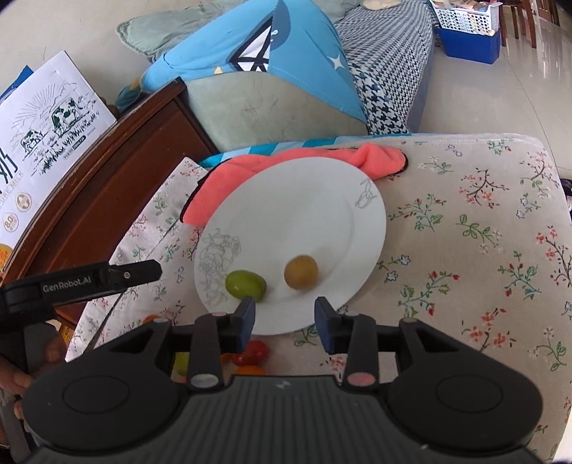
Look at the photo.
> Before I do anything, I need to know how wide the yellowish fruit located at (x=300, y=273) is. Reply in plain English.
Just about 0.028 m.
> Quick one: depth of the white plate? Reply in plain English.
Roughly 0.266 m from the viewpoint.
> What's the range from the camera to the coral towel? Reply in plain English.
Approximately 0.263 m.
